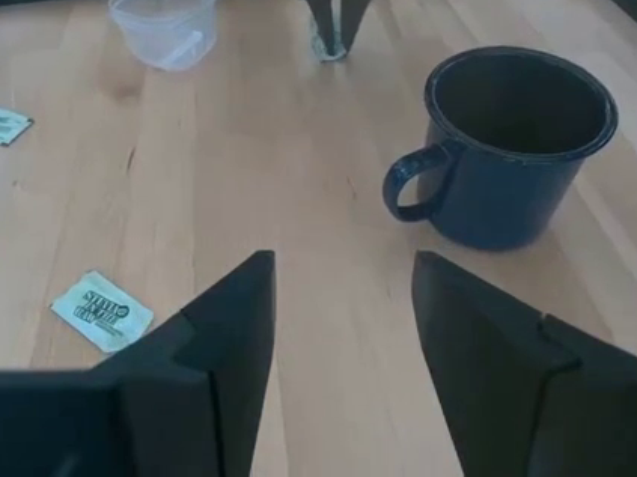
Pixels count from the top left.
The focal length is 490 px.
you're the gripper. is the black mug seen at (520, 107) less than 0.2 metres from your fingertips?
no
